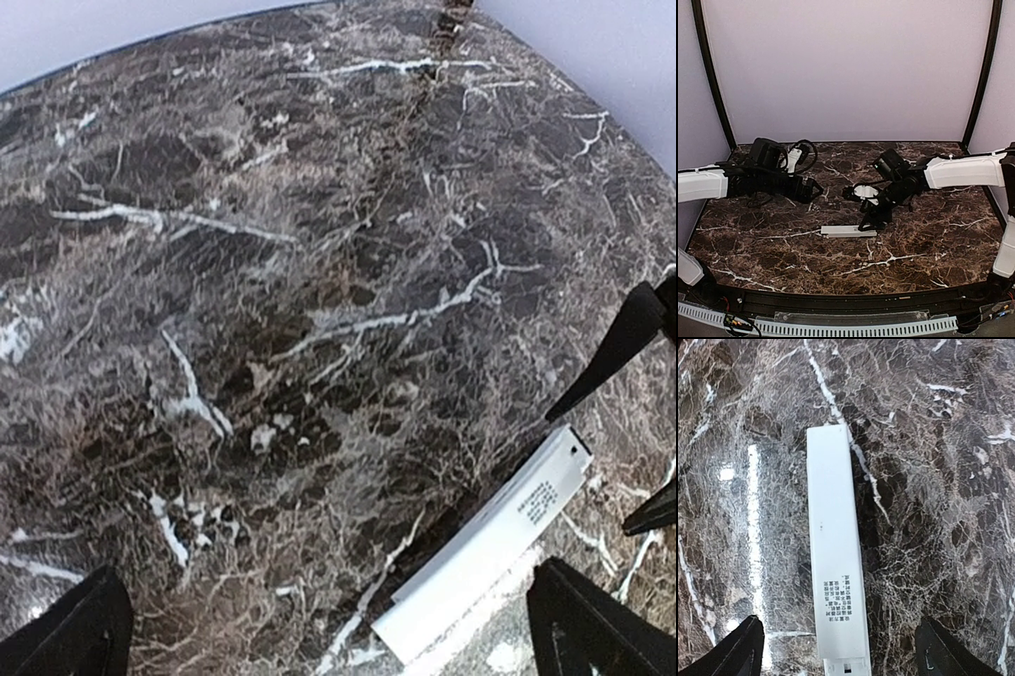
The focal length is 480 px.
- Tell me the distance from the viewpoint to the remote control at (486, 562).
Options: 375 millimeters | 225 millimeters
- 225 millimeters
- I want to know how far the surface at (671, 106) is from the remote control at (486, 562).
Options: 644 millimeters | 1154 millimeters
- 644 millimeters
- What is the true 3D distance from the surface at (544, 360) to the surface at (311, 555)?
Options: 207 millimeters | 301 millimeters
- 207 millimeters
